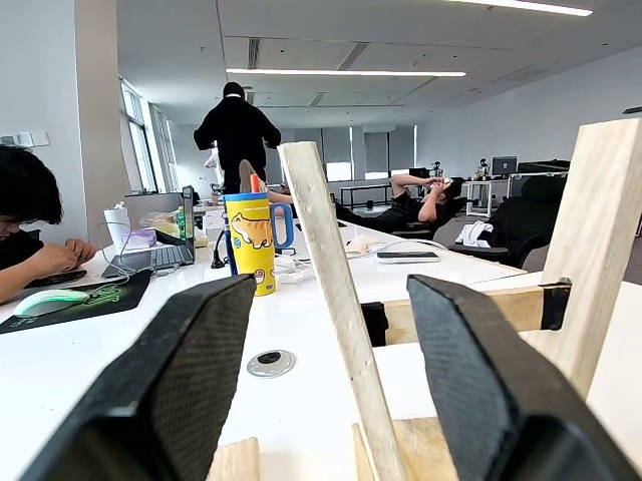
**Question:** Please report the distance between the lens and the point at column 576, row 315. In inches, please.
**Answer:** The camera is separated from the point at column 576, row 315 by 6.6 in.

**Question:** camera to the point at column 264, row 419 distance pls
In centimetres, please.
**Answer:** The distance from the camera to the point at column 264, row 419 is 28.4 cm.

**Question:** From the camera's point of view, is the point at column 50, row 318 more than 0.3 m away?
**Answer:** Yes.

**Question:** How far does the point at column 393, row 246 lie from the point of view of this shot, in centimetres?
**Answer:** Relative to the camera, the point at column 393, row 246 sits at a depth of 93.3 cm.

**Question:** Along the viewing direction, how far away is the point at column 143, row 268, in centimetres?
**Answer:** The camera is separated from the point at column 143, row 268 by 88.1 cm.

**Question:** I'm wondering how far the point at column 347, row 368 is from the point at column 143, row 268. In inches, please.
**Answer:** Going straight from the point at column 143, row 268 to the point at column 347, row 368 covers 35.5 in.

